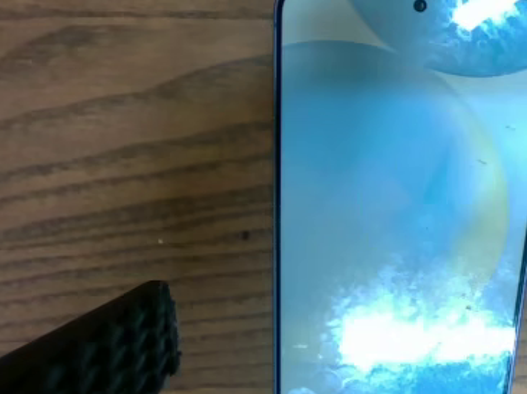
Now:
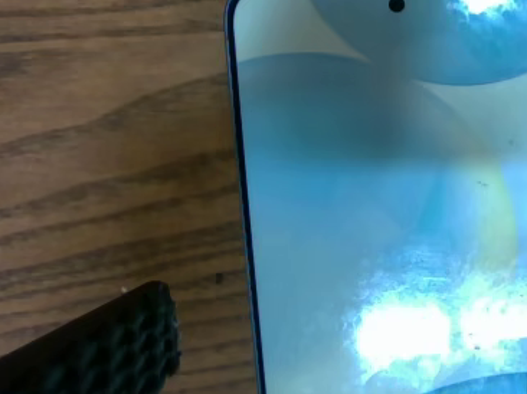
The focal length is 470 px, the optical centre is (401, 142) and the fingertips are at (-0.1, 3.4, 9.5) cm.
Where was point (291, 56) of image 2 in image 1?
[328, 43]
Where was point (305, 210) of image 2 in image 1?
[330, 179]
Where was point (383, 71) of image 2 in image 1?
[405, 60]
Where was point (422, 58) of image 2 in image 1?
[438, 51]
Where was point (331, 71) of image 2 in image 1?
[362, 57]
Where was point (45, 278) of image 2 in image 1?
[92, 226]
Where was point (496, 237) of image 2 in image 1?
[491, 212]
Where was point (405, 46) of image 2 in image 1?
[425, 41]
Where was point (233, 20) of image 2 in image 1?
[282, 10]
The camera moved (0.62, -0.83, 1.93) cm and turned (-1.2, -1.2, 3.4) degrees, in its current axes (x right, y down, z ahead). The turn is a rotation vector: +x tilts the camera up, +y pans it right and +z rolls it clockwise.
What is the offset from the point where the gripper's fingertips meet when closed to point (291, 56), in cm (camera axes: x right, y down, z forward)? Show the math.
Match in image 1: (328, 43)
Lens distortion: small
With the camera's turn undone = (328, 43) rotated by (1.2, 1.2, -3.4) degrees = (332, 37)
Parallax in x = 332 - 291 = 41 px
Pixels from centre = 332 - 401 = -69 px
Depth = (focal length * move right - pixels from centre * move ahead) / parallax = (470 * 0.62 - (-69) * 1.93) / 41 = (291.4 - (-133.17)) / 41 = 424.57 / 41 = 10.4 cm
Right of the camera = (x - centre x) * depth / focal length = (291 - 401) * 10.4 / 470 = -2.4 cm
Down from the camera = (y - centre y) * depth / focal length = (56 - 142) * 10.4 / 470 = -1.9 cm
Offset = (right, down, depth) - fingertips = (-2.4, -1.9, 10.4) - (-0.1, 3.4, 9.5) = (-2.3, -5.3, 0.9) cm
If I closed now, would that point be between the fingertips? no
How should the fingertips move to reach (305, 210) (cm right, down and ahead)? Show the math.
Match in image 1: (330, 179)
Lens distortion: small
With the camera's turn undone = (330, 179) rotated by (1.2, 1.2, -3.4) degrees = (342, 173)
Parallax in x = 342 - 305 = 37 px
Pixels from centre = 342 - 401 = -59 px
Depth = (focal length * move right - pixels from centre * move ahead) / parallax = (470 * 0.62 - (-59) * 1.93) / 37 = (291.4 - (-113.87)) / 37 = 405.27 / 37 = 11.0 cm
Right of the camera = (x - centre x) * depth / focal length = (305 - 401) * 11.0 / 470 = -2.2 cm
Down from the camera = (y - centre y) * depth / focal length = (210 - 142) * 11.0 / 470 = 1.6 cm
Offset = (right, down, depth) - fingertips = (-2.2, 1.6, 11.0) - (-0.1, 3.4, 9.5) = (-2.1, -1.8, 1.5) cm
If I closed now, would that point be between the fingertips? no
